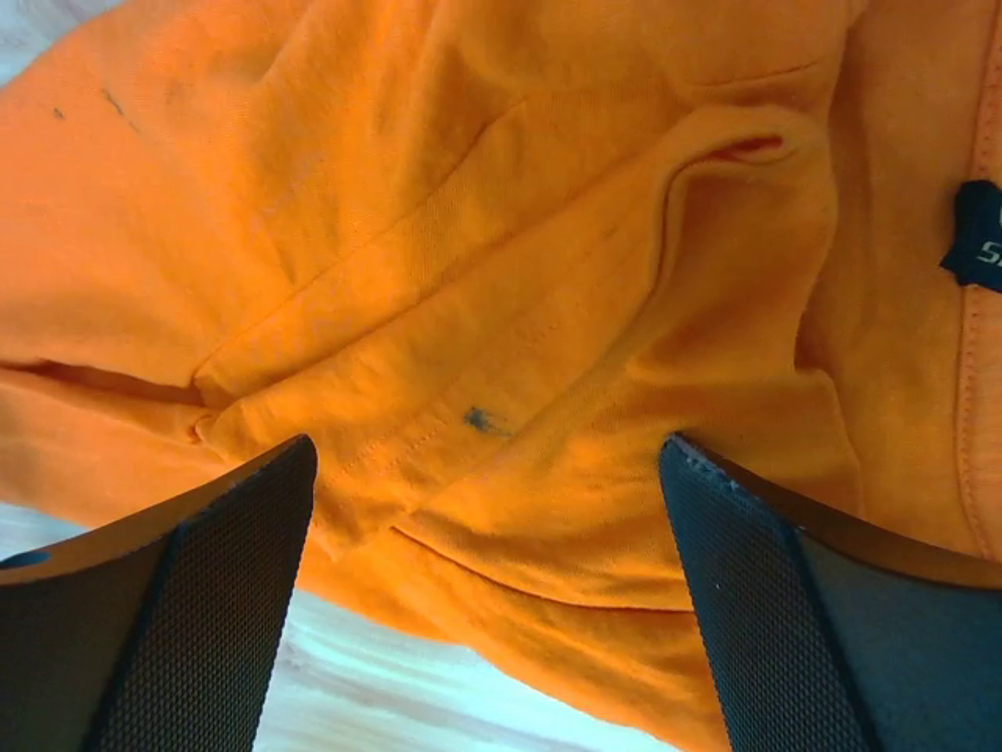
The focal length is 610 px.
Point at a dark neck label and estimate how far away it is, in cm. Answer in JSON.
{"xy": [979, 235], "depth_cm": 9.8}
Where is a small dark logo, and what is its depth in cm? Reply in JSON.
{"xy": [486, 419], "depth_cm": 15.2}
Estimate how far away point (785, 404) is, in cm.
12.6
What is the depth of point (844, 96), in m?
0.104
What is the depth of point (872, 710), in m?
0.069
